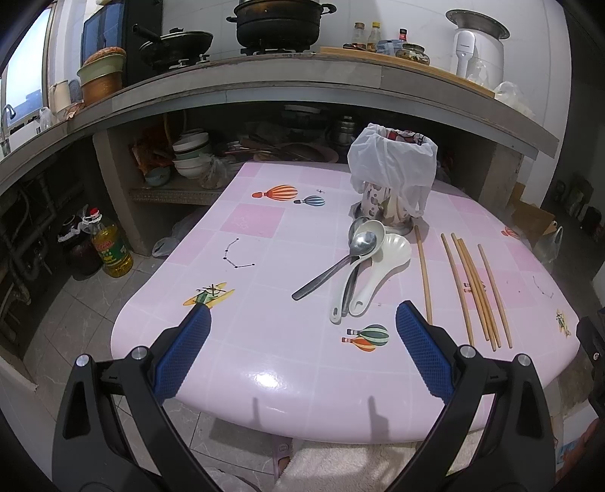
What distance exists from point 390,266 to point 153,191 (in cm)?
88.5

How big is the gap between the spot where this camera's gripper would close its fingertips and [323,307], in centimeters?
15.1

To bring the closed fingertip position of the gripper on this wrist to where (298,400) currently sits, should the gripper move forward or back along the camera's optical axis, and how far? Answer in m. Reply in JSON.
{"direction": "forward", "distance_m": 0.052}

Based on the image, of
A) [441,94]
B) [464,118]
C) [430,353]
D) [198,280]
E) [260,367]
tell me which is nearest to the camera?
[430,353]

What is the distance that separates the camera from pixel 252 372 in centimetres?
20.2

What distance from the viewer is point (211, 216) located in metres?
0.421

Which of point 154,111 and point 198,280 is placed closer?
point 198,280

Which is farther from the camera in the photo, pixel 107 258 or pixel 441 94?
pixel 107 258

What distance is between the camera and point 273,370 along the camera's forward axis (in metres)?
0.206

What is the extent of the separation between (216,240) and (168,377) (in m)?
0.322

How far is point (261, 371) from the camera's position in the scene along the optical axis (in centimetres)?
20.4

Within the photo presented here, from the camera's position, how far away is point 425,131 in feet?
2.761

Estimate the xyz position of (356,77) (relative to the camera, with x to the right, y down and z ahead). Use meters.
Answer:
(0.109, -0.345, 0.393)

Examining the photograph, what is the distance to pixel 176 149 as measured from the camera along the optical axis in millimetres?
731

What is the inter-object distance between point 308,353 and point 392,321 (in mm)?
110

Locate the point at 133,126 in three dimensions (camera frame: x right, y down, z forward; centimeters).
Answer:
(-73.6, -49.0, 71.1)

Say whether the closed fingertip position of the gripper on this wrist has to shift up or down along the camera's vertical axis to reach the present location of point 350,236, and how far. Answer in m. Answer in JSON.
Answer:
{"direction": "up", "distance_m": 0.041}

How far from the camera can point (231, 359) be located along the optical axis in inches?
8.32

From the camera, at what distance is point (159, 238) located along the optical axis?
1.039 m

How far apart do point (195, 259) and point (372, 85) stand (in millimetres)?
478

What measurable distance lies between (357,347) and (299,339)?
6.4cm

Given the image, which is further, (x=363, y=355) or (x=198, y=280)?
(x=198, y=280)

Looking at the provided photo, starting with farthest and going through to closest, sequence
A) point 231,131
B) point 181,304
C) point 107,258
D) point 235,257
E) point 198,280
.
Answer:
point 231,131 > point 107,258 > point 235,257 > point 198,280 > point 181,304

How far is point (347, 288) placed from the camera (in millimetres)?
292

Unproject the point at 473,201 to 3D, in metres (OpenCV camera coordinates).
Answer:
(0.483, -0.112, 0.529)

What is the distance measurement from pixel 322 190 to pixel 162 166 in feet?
2.310

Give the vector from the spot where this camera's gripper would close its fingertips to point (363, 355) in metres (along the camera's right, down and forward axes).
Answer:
(0.064, 0.088, 0.092)
